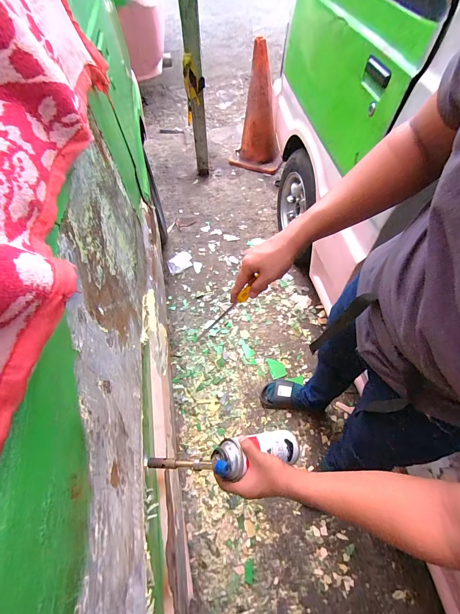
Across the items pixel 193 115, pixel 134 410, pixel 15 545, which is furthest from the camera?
pixel 193 115

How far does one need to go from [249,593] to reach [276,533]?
7.09 inches

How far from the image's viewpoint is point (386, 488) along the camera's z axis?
37.1cm

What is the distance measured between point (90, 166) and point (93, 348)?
32.2 centimetres

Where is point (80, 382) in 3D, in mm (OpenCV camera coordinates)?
(-165, 83, 315)

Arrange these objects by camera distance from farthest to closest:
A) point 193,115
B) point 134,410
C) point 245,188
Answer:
point 245,188 > point 193,115 > point 134,410

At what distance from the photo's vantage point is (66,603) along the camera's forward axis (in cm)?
22.4

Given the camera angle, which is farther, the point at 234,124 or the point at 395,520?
the point at 234,124

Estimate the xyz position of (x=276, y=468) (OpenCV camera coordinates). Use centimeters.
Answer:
(7.5, 26.0, 46.2)

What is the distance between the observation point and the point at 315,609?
88.5 cm

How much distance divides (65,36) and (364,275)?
66.4cm

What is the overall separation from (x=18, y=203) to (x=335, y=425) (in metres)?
1.230

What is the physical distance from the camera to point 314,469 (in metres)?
1.058

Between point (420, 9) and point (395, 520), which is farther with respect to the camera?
point (420, 9)

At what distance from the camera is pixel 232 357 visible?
1280 millimetres

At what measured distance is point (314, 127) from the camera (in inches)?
42.16

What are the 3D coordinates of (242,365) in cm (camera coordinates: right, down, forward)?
(5.7, 25.9, 126.8)

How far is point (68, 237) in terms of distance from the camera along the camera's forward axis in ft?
1.169

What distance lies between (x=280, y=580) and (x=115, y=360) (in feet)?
3.283

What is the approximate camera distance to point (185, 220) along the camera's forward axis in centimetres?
168.9

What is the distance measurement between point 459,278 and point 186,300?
1.234 meters

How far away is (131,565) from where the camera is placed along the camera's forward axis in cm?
34.8

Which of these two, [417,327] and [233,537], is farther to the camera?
[233,537]
